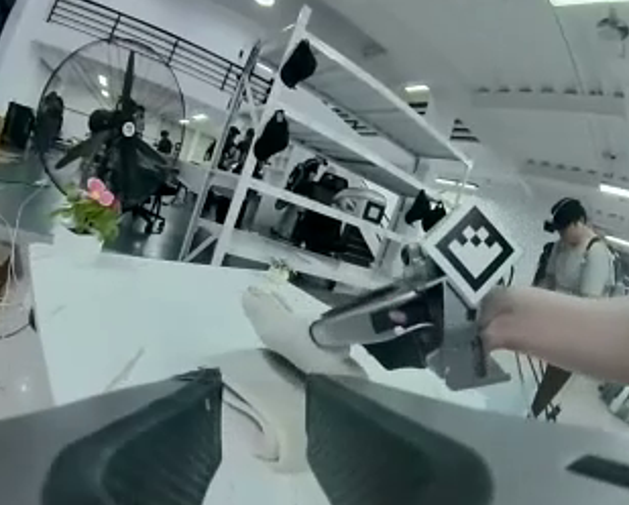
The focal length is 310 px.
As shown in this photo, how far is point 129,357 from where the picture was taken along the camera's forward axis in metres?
0.317

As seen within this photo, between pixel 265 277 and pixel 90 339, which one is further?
pixel 265 277

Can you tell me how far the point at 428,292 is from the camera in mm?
249

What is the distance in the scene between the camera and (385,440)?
7.8cm

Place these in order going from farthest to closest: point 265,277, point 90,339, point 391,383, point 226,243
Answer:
point 226,243
point 265,277
point 391,383
point 90,339

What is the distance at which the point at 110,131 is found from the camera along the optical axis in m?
1.067

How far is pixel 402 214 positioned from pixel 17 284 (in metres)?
3.188

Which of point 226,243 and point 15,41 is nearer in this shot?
point 226,243

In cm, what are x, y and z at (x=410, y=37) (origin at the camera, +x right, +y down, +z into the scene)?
(96.2, -197.6, 249.1)

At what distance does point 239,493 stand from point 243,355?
0.233 meters

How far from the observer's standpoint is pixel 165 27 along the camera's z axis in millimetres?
5130

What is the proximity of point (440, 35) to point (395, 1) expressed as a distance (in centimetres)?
56.8

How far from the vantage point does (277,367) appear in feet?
1.462

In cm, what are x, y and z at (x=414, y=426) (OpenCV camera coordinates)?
(2.8, 4.6, 7.7)

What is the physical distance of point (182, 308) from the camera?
50.0 cm

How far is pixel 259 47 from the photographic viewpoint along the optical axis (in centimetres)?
175.3

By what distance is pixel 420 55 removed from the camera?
265.1 centimetres

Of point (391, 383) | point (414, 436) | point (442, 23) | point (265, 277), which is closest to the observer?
point (414, 436)

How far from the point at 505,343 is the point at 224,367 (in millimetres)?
325

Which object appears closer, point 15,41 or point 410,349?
point 410,349

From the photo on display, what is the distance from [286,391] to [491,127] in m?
4.355

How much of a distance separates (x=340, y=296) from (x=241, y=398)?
114.20 inches

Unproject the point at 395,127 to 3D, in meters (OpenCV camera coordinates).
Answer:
(0.688, -1.011, 2.402)
